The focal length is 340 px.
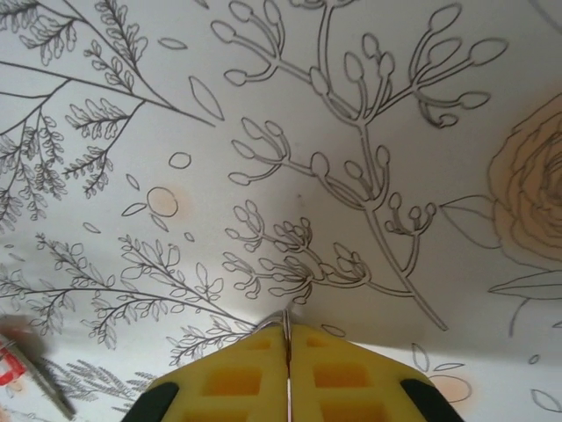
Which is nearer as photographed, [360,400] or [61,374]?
[360,400]

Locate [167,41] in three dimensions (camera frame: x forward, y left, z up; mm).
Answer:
(74, 25, 37)

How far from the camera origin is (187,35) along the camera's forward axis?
7.3 centimetres

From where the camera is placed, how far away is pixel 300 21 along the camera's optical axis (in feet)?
0.218

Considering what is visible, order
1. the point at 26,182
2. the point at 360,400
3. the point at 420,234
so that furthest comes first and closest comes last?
the point at 26,182 > the point at 420,234 > the point at 360,400

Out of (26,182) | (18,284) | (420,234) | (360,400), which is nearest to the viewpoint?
(360,400)

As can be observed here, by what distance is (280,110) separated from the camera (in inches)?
2.93

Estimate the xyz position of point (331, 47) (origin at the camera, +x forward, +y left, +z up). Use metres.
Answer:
(0.067, -0.009, 0.032)

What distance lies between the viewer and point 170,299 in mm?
106

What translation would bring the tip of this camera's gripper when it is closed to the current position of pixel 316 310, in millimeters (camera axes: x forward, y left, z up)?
(2, -8, 8)

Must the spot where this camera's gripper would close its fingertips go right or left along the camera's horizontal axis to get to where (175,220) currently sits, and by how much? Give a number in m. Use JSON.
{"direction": "left", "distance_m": 0.031}

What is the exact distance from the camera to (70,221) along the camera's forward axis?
0.338ft

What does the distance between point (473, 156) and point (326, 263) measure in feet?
0.136

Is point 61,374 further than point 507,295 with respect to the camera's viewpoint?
Yes

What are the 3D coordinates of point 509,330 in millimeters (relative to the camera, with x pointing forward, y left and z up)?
(83, -56, -29)

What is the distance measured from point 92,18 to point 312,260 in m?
0.076

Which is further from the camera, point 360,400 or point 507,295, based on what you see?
point 507,295

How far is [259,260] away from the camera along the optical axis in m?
0.092

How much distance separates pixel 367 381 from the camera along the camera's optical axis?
0.218 feet

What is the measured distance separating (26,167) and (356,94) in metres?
0.094

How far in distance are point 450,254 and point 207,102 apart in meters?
0.066

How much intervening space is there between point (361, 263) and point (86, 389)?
13.0cm

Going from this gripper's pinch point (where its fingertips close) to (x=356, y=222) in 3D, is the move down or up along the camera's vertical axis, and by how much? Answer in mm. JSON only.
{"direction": "up", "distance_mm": 33}

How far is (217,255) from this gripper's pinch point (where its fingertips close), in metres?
0.030

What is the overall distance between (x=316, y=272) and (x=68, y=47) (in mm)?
81

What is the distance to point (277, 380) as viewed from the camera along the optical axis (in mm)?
64

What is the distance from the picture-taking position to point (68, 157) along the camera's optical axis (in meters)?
0.093
